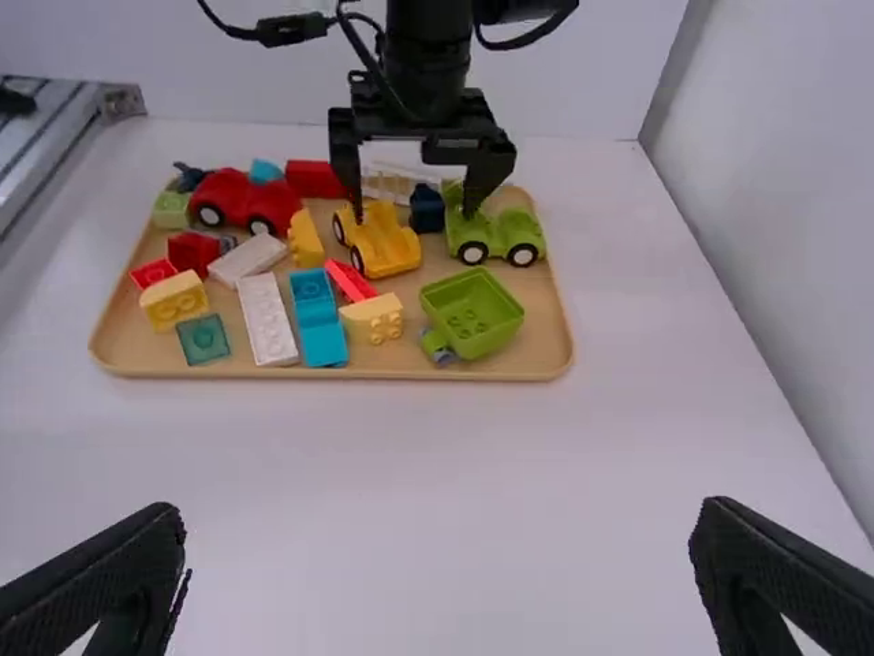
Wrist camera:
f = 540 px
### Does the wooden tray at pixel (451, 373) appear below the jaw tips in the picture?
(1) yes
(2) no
2

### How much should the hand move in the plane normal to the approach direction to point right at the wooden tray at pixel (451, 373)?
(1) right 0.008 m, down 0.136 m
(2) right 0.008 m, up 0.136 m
1

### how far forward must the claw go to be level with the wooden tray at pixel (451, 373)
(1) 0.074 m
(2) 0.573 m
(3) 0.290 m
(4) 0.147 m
3

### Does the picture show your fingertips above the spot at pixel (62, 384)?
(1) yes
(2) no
2

